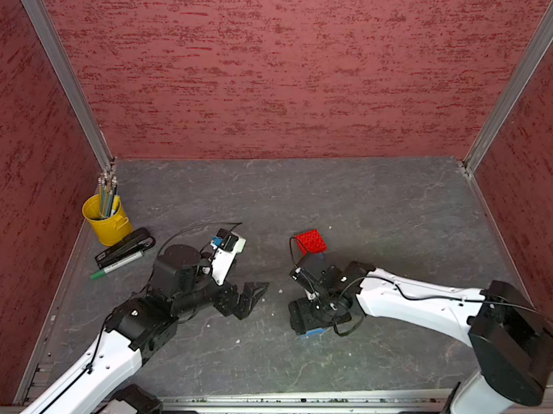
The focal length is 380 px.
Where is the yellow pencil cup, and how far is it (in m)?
(110, 230), 0.982 m
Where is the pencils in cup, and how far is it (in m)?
(109, 197), 0.956 m
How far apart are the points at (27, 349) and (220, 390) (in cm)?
46.4
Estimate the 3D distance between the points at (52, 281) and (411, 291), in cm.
87.8
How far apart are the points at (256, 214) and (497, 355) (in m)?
0.747
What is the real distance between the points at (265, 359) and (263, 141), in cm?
64.5
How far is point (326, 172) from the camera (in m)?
1.214
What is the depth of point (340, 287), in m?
0.625
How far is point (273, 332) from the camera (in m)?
0.887
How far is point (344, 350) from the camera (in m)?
0.863
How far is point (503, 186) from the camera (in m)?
1.112
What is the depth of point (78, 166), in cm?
111.1
